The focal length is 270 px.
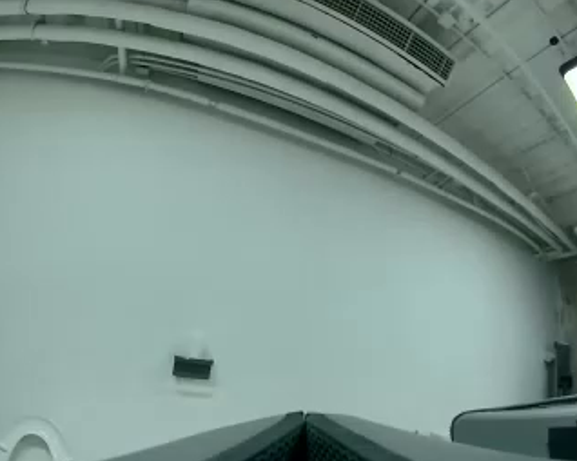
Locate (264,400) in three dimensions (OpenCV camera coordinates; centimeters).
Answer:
(-13.1, 83.4, 118.4)

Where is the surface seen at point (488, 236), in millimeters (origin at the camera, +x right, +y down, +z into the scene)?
(2089, -11, 2492)

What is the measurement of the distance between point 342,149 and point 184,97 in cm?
103.6

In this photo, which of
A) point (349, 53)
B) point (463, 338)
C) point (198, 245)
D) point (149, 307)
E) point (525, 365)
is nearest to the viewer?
point (149, 307)

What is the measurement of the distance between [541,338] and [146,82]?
4678mm

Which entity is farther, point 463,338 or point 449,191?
point 449,191

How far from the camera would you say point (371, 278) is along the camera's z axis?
1.683 m

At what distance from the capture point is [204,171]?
1.503m

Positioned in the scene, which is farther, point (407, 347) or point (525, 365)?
point (525, 365)

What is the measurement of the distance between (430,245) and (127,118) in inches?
88.18

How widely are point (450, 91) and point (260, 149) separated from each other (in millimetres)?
1555

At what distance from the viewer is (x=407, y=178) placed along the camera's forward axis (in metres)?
2.091

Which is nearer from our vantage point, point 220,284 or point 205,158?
point 220,284

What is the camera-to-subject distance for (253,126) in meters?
1.742

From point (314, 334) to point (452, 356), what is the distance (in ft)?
4.091

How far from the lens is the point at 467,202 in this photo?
225.6 centimetres

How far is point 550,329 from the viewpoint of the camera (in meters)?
2.694

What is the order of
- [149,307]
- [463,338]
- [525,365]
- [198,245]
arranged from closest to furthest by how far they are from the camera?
[149,307] < [198,245] < [463,338] < [525,365]

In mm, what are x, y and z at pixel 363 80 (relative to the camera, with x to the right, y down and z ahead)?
(469, -982, 1691)

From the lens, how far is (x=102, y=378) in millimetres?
961

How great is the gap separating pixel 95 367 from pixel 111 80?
1614 mm

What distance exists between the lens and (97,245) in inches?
45.64

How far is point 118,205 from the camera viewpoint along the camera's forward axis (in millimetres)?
1263
